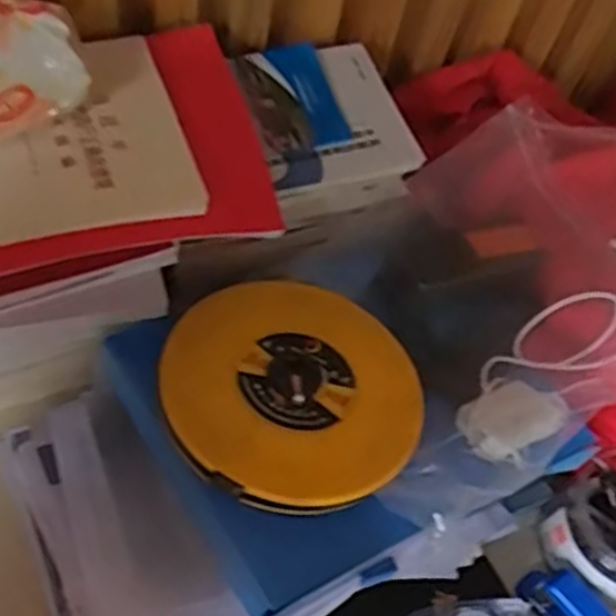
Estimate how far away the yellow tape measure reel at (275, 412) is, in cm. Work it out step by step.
Opposite edges: (159, 399), (424, 399)
Physical size: about 18.8 cm
Size in pixels = 424 - 159 = 265 px
Focal length: about 780 px
Distance = focal length * physical size / size in pixels = 780 * 18.8 / 265 = 55.3 cm
